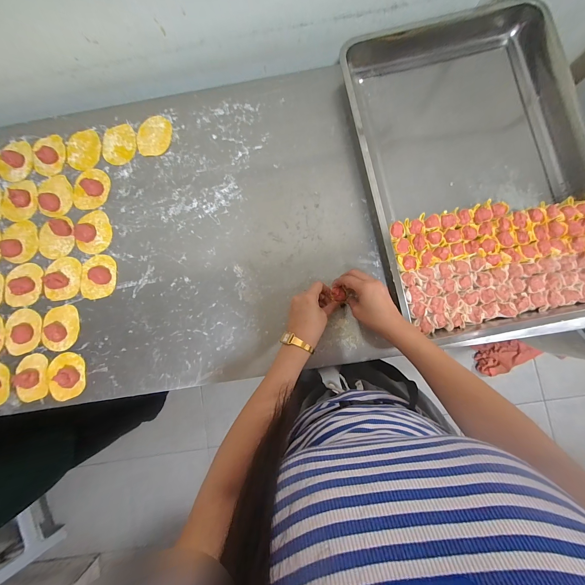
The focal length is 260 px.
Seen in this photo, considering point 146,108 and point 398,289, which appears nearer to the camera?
point 398,289

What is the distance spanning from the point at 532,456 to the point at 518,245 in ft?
1.154

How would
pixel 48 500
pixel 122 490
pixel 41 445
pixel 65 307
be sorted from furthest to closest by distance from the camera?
pixel 122 490
pixel 48 500
pixel 41 445
pixel 65 307

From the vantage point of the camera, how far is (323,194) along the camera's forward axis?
20.11 inches

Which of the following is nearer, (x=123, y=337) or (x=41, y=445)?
(x=123, y=337)

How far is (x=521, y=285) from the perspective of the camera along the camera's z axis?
45.2 cm

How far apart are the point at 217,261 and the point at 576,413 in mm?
1675

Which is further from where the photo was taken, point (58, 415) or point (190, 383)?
point (58, 415)

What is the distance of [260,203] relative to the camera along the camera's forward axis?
522mm

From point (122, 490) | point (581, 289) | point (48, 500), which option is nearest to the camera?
point (581, 289)

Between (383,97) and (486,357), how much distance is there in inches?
47.13

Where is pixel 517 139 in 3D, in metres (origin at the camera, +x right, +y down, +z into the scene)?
(0.448, -0.306, 0.515)

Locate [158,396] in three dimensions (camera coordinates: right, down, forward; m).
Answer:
(-0.621, 0.484, 1.215)

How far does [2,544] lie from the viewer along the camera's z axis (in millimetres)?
1251

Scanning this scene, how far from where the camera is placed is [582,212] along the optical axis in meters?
0.455

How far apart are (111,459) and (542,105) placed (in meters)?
2.017

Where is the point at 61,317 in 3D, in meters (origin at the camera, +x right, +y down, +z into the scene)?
(-0.454, 0.049, 0.513)

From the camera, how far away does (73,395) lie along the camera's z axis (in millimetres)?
502

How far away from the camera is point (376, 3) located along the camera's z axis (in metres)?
0.485

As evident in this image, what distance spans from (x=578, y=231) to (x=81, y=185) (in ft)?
3.068

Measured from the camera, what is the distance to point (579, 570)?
0.130 metres

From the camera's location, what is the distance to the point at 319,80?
540mm

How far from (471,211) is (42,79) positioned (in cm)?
86.3
